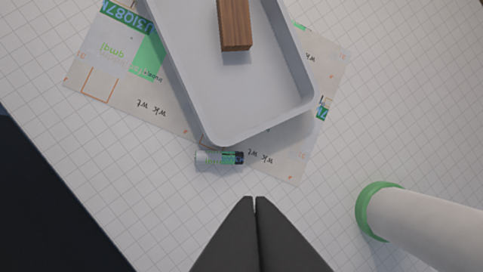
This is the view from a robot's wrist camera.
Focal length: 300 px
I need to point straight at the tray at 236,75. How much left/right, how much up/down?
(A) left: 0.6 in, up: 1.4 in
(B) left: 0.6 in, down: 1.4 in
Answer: (A)
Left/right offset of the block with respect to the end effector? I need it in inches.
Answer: left: 0.7 in
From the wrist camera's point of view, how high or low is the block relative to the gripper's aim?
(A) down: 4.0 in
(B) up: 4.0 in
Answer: (B)
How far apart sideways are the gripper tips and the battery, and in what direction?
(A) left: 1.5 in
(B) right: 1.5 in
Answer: (A)
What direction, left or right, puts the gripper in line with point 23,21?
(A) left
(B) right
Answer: (A)
